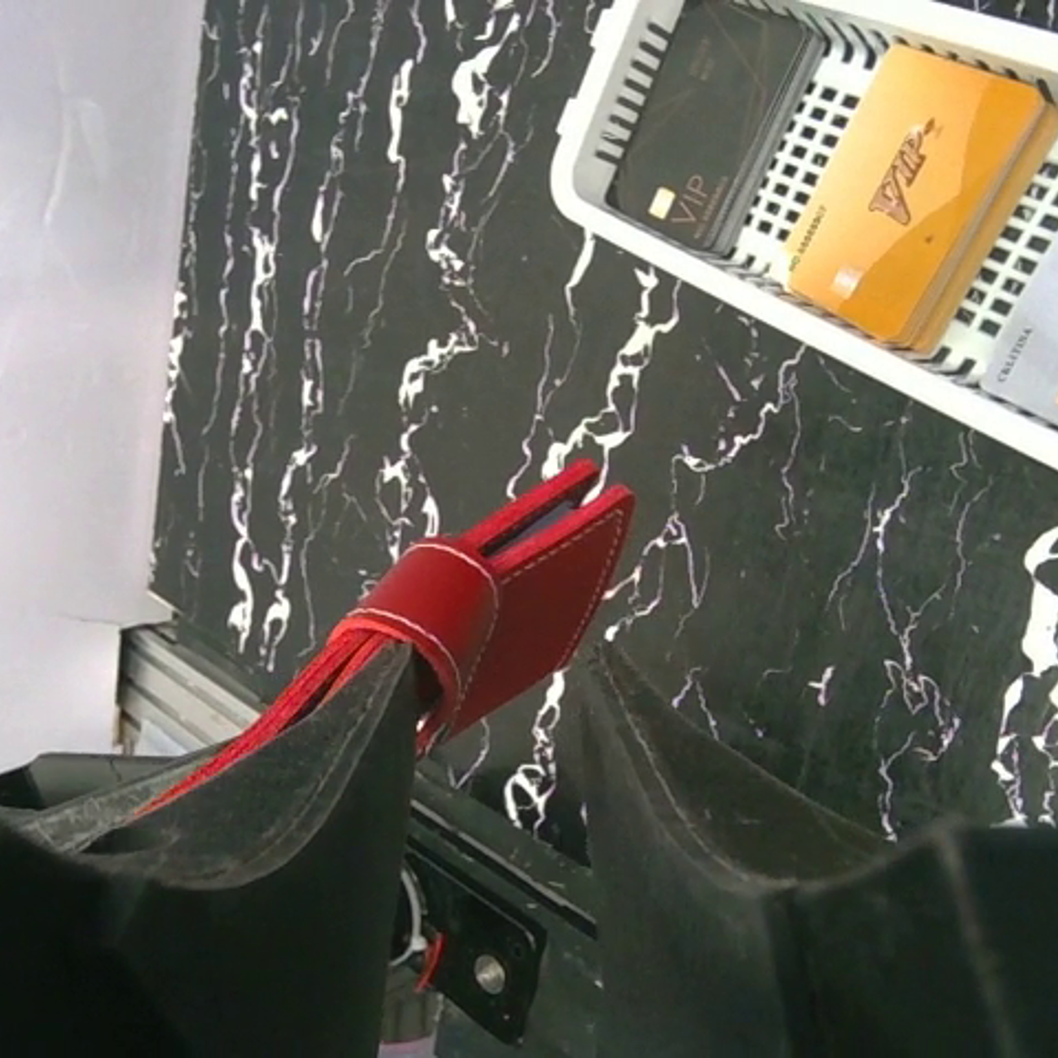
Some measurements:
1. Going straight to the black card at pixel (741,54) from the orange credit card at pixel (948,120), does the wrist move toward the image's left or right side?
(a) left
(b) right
(a)
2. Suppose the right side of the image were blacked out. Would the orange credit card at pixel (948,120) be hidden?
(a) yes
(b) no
(a)
